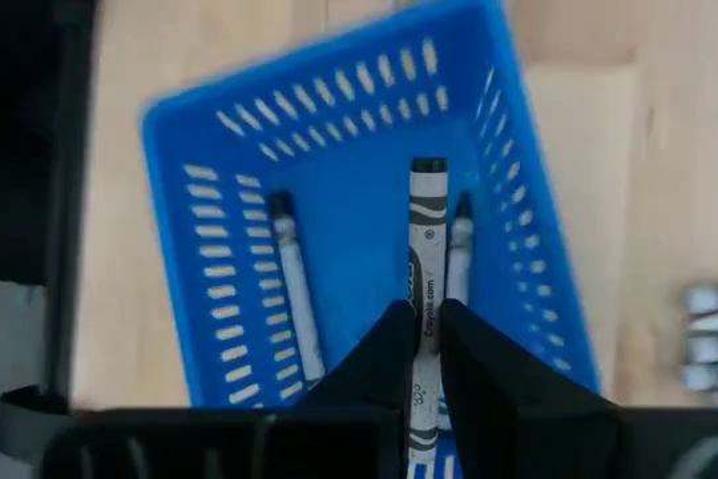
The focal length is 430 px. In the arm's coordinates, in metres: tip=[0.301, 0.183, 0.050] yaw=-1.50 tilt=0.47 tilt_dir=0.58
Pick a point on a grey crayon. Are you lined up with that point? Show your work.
Grey crayon: at (426, 253)
Where the gripper would land: (456, 297)
Offset right in the image: about 0.000 m
Offset up in the image: about 0.015 m
Image right, in the arm's axes = (cos(yaw), sin(yaw)) = (cos(-1.50), sin(-1.50)) = (0.071, -0.997)
Image up, in the arm's axes = (-sin(yaw), cos(yaw)) = (0.997, 0.071)
Move = offset right * image right + offset up * image up = 0.000 * (0.071, -0.997) + 0.015 * (0.997, 0.071) = (0.015, 0.001) m
New position = tip + move = (0.301, 0.183) + (0.015, 0.001) = (0.316, 0.184) m
Distance to move = sqrt(0.015^2 + 0.001^2) = 0.015 m
Lined up (within 0.02 m)? 0.015 < 0.02, so yes
